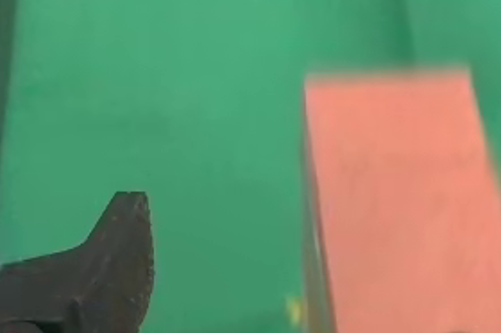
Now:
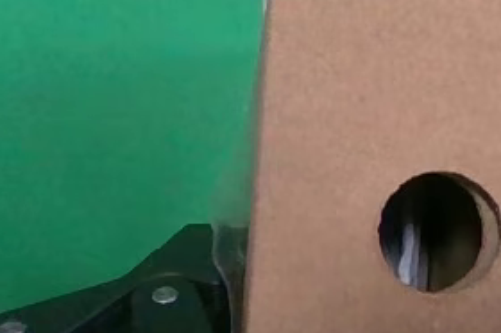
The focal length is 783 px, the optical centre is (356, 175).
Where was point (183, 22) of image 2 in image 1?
[194, 308]
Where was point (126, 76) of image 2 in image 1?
out of view
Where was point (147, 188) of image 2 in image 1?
out of view
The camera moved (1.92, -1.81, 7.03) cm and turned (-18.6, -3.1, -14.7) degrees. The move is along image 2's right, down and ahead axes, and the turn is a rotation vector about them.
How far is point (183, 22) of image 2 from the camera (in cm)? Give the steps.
Match in image 1: (194, 308)
Lens distortion: small
Corrected for the turn = (194, 308) rotated by (18.6, 3.1, 14.7) degrees = (241, 14)
Parallax in x = 241 − 183 = 58 px
Pixels from centre = 241 − 356 = -115 px
Depth = (focal length × move right − pixels from centre × move ahead) ÷ parallax = (783 × 1.92 − (-115) × 7.03) ÷ 58 = (1503.36 − (-808.45)) ÷ 58 = 2311.81 ÷ 58 = 39.9 cm
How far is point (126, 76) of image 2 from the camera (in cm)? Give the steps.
Match in image 1: out of view, so can't triangulate
Depth ≈ 38.9 cm
